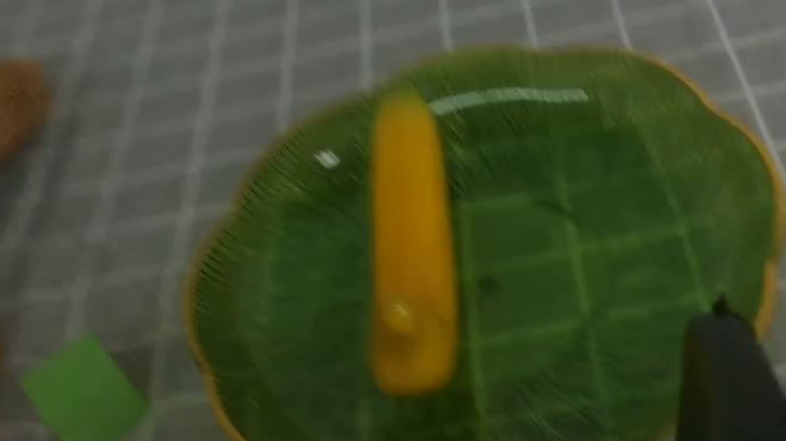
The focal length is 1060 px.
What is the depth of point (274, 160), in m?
0.51
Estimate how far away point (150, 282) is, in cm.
52.7
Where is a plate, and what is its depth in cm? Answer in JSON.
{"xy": [587, 222], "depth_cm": 48.3}
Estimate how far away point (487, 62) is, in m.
0.52
